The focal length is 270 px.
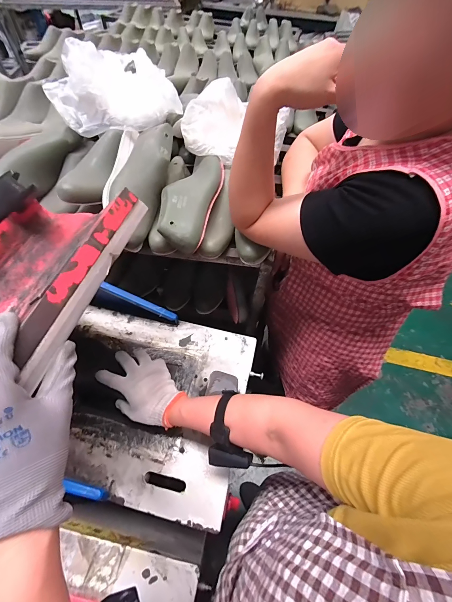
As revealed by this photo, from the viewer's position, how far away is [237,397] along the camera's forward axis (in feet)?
1.420

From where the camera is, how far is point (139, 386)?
52.5 centimetres

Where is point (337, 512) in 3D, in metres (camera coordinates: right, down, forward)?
(0.110, 0.209, 0.269)

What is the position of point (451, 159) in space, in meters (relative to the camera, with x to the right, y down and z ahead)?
(0.305, -0.191, 0.368)

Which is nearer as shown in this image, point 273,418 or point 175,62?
point 273,418

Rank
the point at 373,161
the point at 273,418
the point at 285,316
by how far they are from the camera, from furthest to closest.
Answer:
the point at 285,316
the point at 373,161
the point at 273,418

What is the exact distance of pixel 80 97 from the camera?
0.570m

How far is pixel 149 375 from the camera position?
54.4 centimetres

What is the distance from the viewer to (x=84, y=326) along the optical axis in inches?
27.38

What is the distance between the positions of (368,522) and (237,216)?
45.3 centimetres

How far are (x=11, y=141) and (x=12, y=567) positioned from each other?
761 millimetres

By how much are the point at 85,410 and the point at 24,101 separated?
93.4 cm

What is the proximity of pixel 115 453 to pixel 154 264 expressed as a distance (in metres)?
0.486

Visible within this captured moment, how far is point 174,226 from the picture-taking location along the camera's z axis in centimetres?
51.0

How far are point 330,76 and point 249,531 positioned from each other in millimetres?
648

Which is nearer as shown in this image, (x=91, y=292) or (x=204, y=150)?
(x=91, y=292)

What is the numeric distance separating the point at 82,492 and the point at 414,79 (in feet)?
2.916

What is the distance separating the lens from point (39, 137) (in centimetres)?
60.2

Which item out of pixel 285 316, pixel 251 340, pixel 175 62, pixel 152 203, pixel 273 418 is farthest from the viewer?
pixel 175 62

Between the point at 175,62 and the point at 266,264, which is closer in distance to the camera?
the point at 266,264

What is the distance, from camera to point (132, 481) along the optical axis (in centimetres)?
51.7

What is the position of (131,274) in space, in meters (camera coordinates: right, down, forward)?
(-0.275, -0.077, 0.789)

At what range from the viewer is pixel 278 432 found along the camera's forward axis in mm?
356
